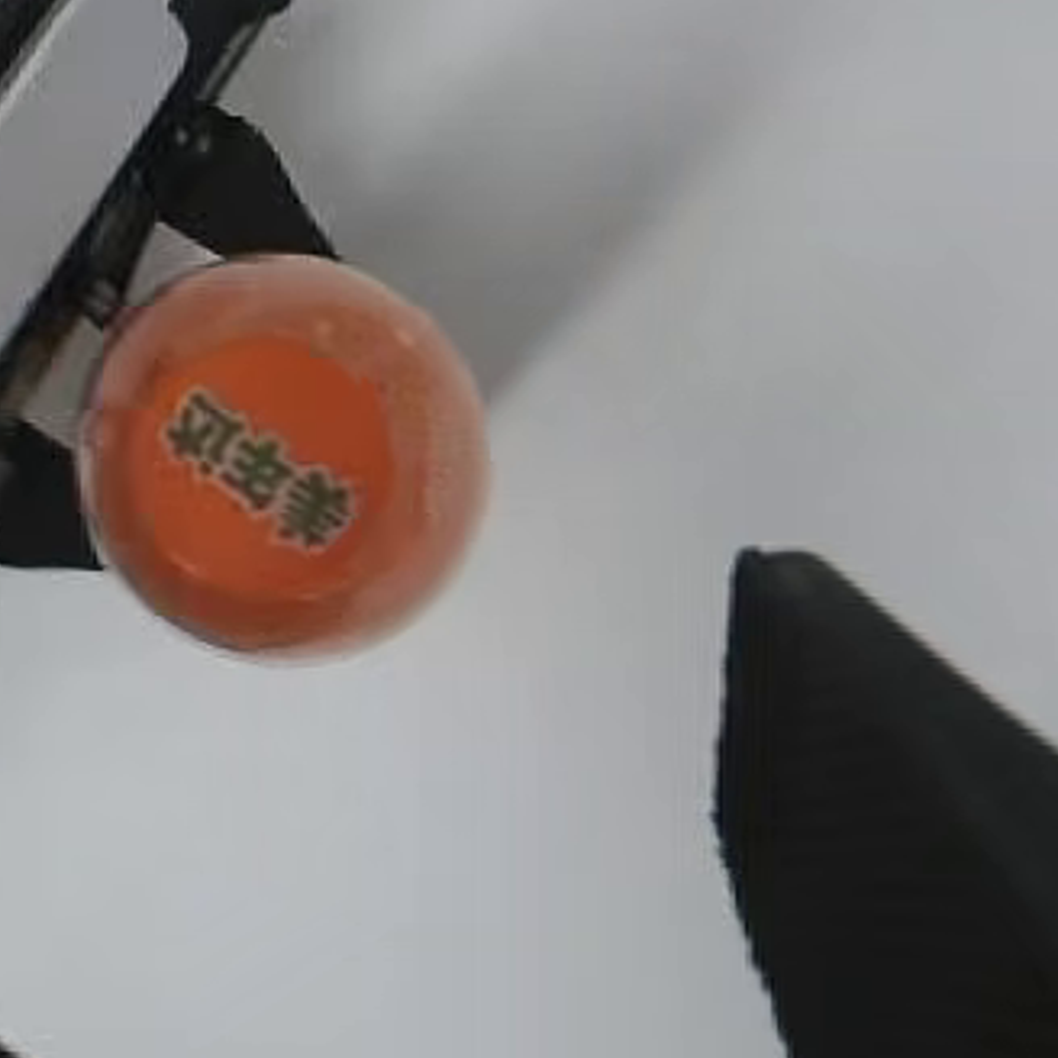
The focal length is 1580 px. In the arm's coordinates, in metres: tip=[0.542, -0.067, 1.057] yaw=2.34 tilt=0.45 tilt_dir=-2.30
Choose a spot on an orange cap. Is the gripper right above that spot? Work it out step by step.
Orange cap: pixel (285, 459)
Going straight down, the gripper lands at: (361, 590)
Offset right in the image ≈ -0.009 m
Offset up in the image ≈ 0.014 m
Image right, in the arm's axes = (cos(yaw), sin(yaw)) = (cos(2.34), sin(2.34)) = (-0.696, 0.718)
Image up, in the arm's axes = (-sin(yaw), cos(yaw)) = (-0.718, -0.696)
Move = offset right * image right + offset up * image up = -0.009 * (-0.696, 0.718) + 0.014 * (-0.718, -0.696) = (-0.004, -0.016) m
Target = tip + move = (0.542, -0.067) + (-0.004, -0.016) = (0.538, -0.083) m
Length of the move = sqrt((-0.004)^2 + (-0.016)^2) = 0.016 m
Lined up (within 0.02 m)? 0.016 < 0.02, so yes
